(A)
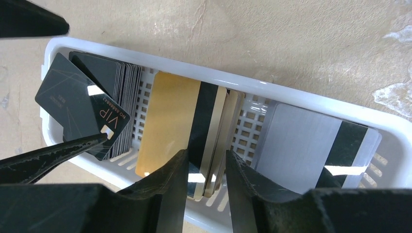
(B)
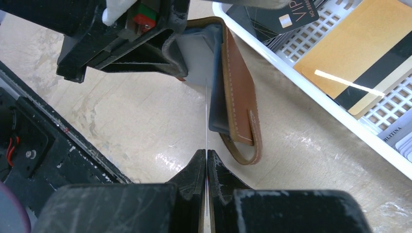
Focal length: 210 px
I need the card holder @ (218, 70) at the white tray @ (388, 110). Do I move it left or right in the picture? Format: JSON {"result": "right"}
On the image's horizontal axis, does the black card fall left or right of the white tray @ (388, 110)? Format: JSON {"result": "left"}
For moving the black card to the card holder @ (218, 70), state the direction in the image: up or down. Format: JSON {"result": "down"}
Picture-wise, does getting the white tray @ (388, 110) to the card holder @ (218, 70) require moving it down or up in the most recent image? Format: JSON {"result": "up"}
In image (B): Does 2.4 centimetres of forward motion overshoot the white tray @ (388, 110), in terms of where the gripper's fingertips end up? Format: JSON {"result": false}
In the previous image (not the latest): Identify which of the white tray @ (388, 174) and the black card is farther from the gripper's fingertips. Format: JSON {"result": "black card"}
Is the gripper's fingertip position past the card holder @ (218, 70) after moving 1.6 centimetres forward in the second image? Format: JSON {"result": false}
